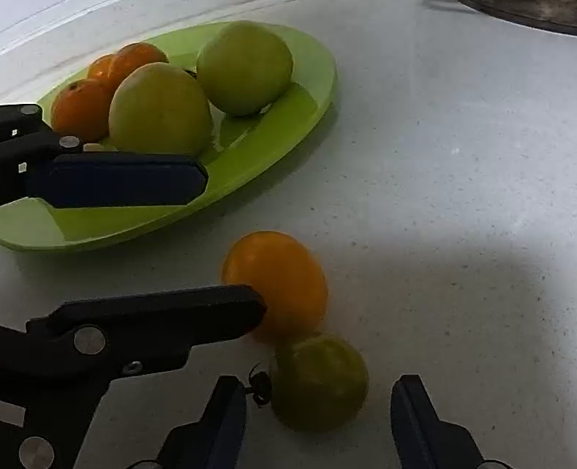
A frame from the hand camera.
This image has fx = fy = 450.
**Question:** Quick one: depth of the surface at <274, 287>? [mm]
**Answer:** Around 130 millimeters.

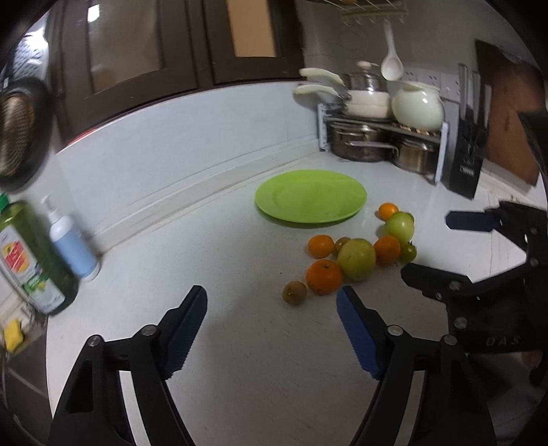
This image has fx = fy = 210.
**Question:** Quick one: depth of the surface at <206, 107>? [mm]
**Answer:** Around 403 millimeters.

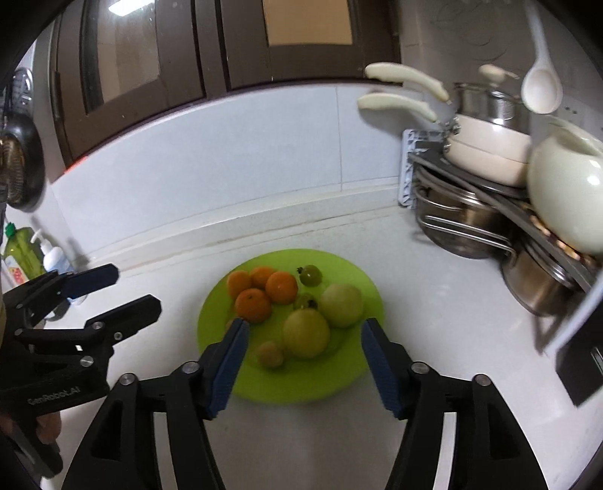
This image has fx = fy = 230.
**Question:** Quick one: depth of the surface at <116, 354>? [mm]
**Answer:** Around 236 millimeters.

